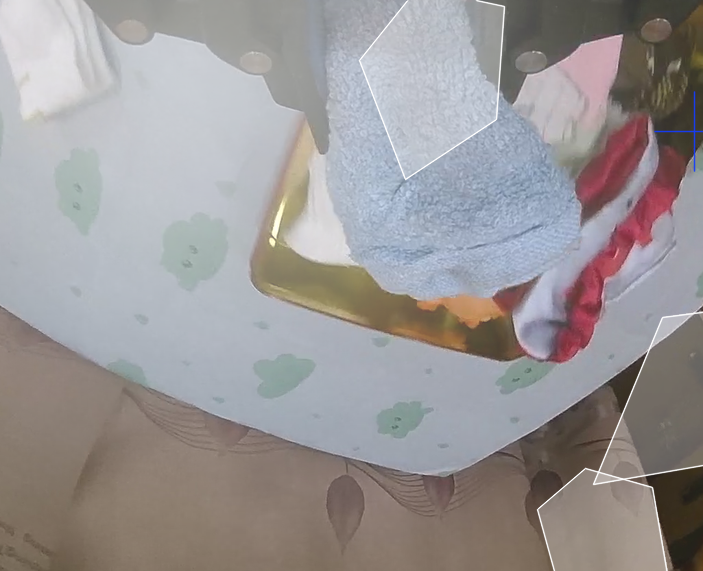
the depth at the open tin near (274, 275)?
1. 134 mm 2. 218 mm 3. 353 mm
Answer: 2.
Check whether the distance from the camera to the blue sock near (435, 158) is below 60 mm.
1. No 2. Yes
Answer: 1.
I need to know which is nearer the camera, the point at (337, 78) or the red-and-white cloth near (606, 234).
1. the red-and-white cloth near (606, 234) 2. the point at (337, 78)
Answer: 2.
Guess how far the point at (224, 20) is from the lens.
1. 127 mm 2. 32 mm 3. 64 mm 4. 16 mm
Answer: 3.
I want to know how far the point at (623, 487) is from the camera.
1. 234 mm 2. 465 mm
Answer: 2.
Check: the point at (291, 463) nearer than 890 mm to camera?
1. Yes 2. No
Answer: 1.
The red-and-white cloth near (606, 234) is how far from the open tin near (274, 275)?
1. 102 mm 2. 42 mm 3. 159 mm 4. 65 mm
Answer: 3.
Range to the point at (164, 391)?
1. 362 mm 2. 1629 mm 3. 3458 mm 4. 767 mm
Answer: 1.
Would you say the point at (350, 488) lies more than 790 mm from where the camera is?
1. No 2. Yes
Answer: 1.
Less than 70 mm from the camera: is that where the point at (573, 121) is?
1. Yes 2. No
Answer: 2.
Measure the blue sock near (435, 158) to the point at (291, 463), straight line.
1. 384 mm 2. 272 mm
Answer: 1.
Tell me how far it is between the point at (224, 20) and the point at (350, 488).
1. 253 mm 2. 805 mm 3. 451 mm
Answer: 3.
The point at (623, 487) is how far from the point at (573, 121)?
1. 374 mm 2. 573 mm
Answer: 2.
